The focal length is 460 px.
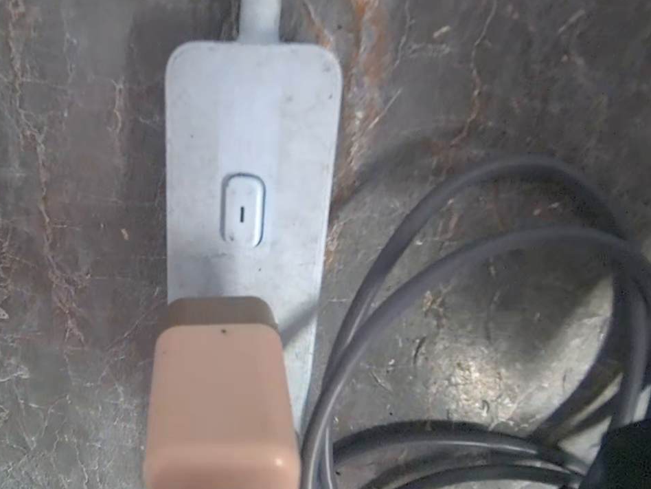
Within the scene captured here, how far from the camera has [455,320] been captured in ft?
0.542

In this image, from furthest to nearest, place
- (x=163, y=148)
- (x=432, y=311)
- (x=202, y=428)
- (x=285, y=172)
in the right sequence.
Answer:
(x=432, y=311), (x=163, y=148), (x=285, y=172), (x=202, y=428)

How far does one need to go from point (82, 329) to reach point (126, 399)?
32 millimetres

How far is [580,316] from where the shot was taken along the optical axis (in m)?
0.167

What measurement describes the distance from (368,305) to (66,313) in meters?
0.110

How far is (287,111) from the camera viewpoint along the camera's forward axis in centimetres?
11.8

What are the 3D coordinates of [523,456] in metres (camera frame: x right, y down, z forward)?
(0.068, 0.072, 0.180)

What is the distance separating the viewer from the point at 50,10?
0.131m

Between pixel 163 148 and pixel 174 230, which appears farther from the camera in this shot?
pixel 163 148

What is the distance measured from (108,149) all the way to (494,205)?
0.121m

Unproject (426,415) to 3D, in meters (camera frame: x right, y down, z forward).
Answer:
(0.035, 0.058, 0.175)

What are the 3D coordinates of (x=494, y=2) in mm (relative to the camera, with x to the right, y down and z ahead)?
(41, -59, 141)

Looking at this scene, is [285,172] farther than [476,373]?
No

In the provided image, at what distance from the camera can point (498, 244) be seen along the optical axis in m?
0.148

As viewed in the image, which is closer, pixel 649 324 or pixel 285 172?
pixel 285 172

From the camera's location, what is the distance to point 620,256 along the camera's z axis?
15.5 centimetres

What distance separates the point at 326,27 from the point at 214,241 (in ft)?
0.212

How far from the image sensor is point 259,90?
0.116 metres

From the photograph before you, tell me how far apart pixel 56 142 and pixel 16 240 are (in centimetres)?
3.9

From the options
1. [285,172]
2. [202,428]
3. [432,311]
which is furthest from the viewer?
[432,311]

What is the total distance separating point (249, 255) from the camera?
0.126m

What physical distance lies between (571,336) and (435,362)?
0.041 meters

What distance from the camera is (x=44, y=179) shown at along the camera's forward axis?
5.65 inches
